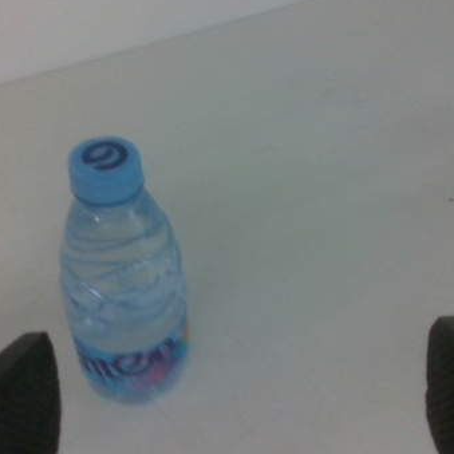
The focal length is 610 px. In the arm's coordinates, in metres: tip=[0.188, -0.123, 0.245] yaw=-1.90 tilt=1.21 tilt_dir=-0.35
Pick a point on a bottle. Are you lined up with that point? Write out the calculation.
Bottle: at (119, 275)
Where the gripper would land, going straight down: below the image
Error right in the image: about -0.053 m
Error up in the image: about 0.132 m
Image right, in the arm's axes = (cos(yaw), sin(yaw)) = (cos(-1.90), sin(-1.90)) = (-0.323, -0.946)
Image up, in the arm's axes = (-sin(yaw), cos(yaw)) = (0.946, -0.323)
Move = error right * image right + error up * image up = -0.053 * (-0.323, -0.946) + 0.132 * (0.946, -0.323) = (0.142, 0.008) m
Goal = tip + move = (0.188, -0.123) + (0.142, 0.008) = (0.330, -0.115) m
Length of the move = sqrt(0.142^2 + 0.008^2) = 0.142 m
Lined up (within 0.02 m)? 0.142 >= 0.02, so no
